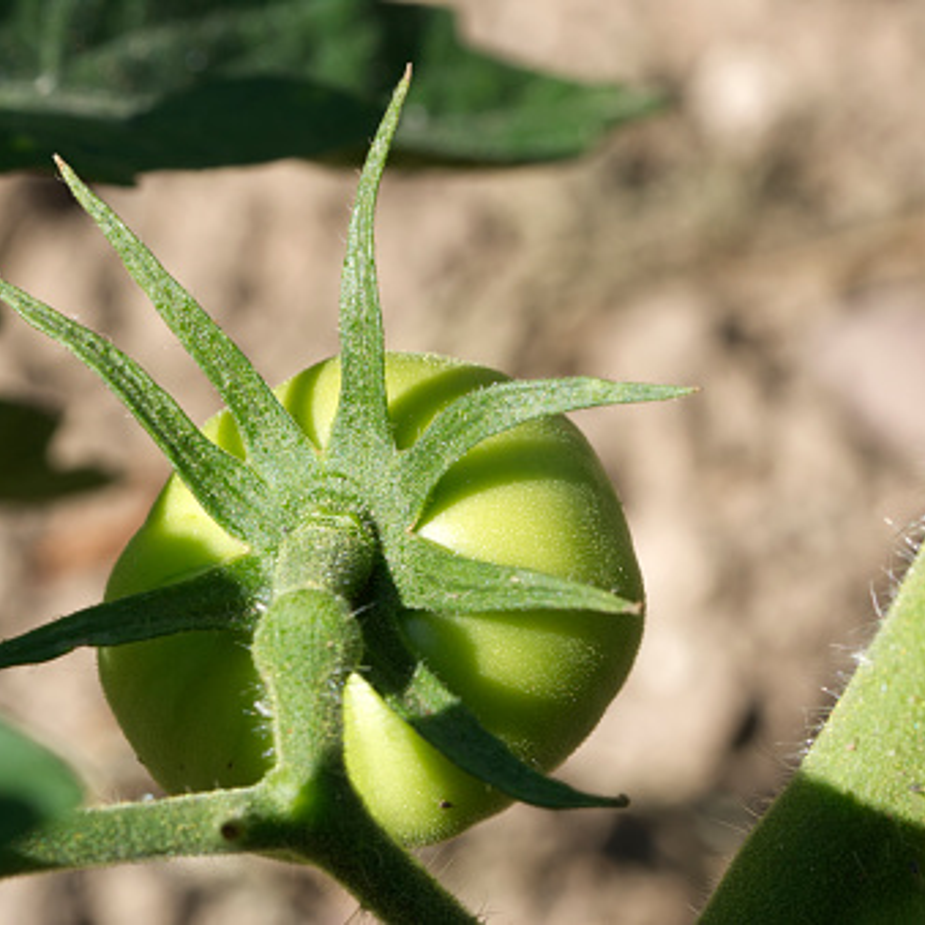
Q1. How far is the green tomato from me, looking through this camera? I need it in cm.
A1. approximately 16.5 cm

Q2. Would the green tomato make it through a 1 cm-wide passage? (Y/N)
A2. N

